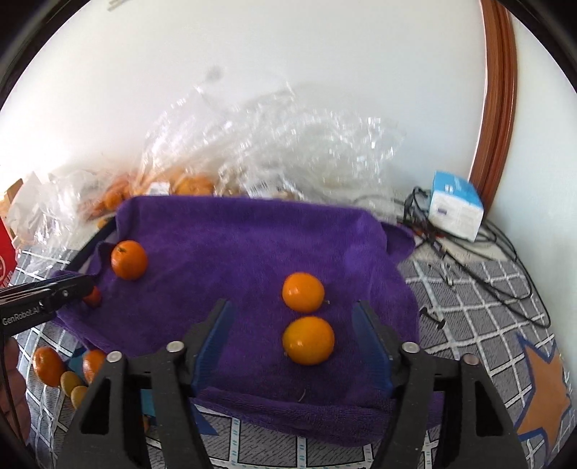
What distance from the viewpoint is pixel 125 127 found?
1.039 ft

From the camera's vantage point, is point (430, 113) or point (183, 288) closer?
point (183, 288)

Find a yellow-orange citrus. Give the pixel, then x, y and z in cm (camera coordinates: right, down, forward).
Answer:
[308,340], at (1.0, 5.9, 13.1)

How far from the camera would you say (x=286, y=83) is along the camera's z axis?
0.971ft

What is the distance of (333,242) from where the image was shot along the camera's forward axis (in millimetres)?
240

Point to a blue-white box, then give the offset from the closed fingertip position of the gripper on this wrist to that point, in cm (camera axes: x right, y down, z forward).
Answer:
(456, 205), offset (23.6, -9.5, 12.6)

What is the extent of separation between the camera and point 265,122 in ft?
1.015

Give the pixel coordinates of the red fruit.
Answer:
(93, 296)

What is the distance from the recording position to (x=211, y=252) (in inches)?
8.93

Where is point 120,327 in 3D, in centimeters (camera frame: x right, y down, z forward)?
(-15.5, 7.4, 14.6)

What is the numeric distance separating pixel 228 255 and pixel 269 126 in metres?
0.217

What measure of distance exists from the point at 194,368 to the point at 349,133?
0.294 m

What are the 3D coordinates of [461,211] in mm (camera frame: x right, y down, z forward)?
(245, -50, 253)

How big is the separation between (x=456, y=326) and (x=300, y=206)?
0.681 feet

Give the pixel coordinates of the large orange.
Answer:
(129,260)

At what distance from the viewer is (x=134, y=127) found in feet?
1.053

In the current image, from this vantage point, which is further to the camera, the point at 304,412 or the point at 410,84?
the point at 410,84

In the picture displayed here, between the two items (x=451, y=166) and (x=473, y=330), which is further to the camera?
(x=451, y=166)

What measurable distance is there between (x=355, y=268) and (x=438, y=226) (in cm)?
19.3

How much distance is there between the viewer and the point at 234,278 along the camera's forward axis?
20.1 cm

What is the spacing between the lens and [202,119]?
11.50 inches
